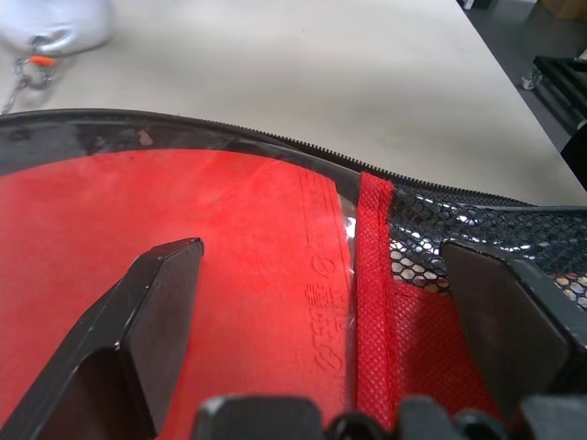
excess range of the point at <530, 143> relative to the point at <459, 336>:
10.0 cm
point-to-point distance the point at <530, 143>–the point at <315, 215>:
14.6 cm
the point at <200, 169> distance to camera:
13.8 cm
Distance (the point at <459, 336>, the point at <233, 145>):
10.6 cm
